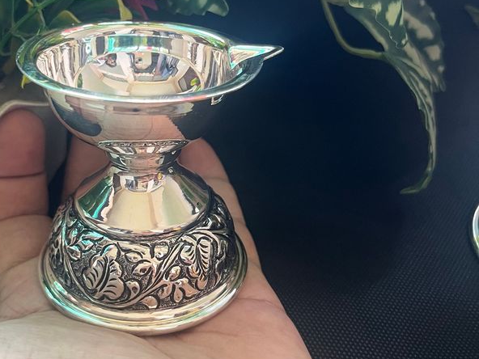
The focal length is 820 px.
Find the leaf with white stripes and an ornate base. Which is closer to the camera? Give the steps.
Leaf with white stripes: at (411, 61), depth ≈ 26.5 cm
Ornate base: at (142, 272), depth ≈ 23.3 cm
Comparison: 23.3 < 26.5
Answer: ornate base
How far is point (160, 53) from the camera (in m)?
0.258
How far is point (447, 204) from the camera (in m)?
0.308
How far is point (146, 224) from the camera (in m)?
0.239
